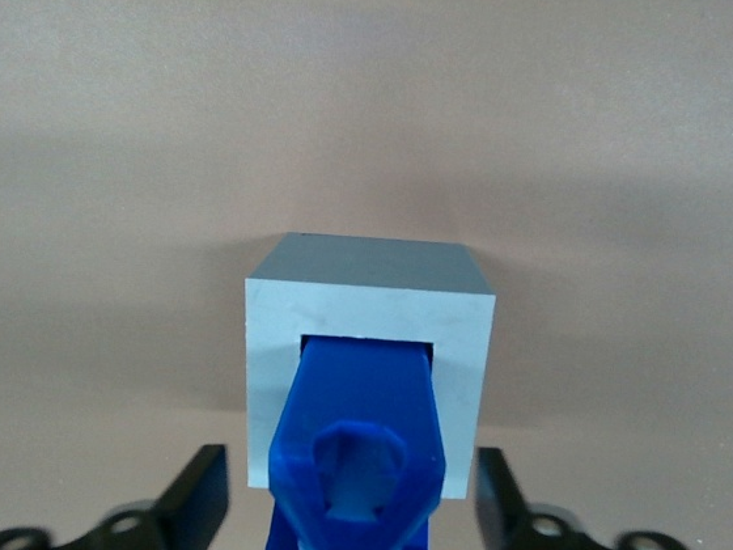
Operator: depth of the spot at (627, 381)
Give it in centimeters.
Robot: Around 27.4 cm
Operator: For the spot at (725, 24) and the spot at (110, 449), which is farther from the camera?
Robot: The spot at (110, 449)
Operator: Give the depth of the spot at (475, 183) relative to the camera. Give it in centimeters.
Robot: Around 24.5 cm
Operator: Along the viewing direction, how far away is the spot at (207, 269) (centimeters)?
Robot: Around 26.3 cm
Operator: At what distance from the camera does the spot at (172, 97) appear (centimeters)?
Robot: Around 23.9 cm
